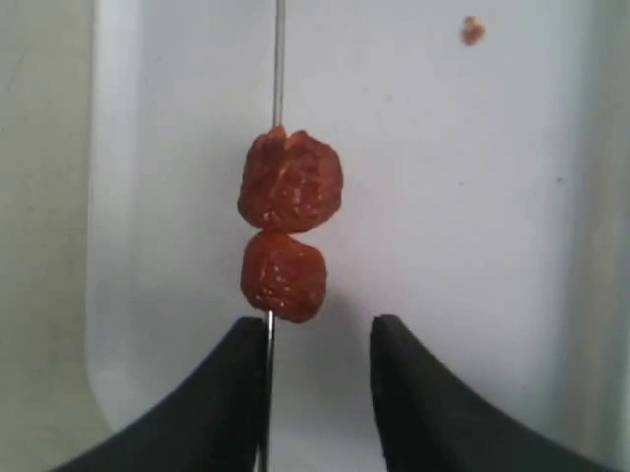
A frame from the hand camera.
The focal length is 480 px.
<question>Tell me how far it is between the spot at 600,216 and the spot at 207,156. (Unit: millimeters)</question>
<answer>126 mm</answer>
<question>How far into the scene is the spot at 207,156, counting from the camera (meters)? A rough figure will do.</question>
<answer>0.18 m</answer>
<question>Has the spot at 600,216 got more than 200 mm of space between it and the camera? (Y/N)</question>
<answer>N</answer>
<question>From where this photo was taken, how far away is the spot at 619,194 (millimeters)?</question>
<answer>103 mm</answer>
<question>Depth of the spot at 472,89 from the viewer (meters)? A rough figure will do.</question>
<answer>0.12 m</answer>
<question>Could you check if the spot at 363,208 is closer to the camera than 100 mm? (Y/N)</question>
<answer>N</answer>
